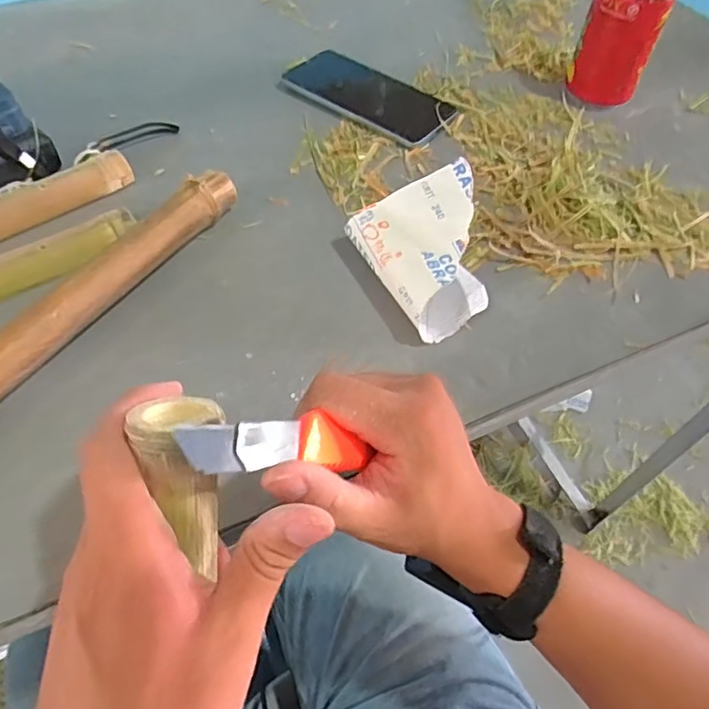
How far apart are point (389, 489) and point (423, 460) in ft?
0.07

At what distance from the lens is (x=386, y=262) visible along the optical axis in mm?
387

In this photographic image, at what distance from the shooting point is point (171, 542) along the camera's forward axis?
0.21 meters

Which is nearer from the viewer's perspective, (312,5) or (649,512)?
(312,5)

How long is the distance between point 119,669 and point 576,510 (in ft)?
3.75

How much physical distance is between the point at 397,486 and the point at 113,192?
1.136 ft

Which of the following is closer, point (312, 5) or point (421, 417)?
point (421, 417)

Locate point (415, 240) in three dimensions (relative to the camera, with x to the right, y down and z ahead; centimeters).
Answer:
(4.1, -7.6, 38.7)

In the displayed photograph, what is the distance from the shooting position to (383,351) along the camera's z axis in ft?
1.24

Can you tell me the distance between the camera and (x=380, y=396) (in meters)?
0.26

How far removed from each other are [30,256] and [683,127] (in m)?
0.57

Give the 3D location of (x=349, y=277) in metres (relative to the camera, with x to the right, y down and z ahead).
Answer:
(-0.004, -0.055, 0.416)

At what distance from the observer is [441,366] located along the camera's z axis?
376 mm

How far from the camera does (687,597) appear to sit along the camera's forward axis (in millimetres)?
1235

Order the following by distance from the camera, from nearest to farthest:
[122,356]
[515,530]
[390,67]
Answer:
[515,530] → [122,356] → [390,67]

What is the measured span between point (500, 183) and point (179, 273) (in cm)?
27.0

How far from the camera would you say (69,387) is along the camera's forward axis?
35.6 cm

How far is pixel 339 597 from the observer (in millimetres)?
554

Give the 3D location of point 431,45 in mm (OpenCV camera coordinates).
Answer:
(81, -327, 611)

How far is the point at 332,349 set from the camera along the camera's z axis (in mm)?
377

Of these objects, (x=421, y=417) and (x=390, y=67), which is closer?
(x=421, y=417)

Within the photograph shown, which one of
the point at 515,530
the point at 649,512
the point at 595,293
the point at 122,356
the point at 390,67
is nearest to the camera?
the point at 515,530

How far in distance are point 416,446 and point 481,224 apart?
0.25 metres
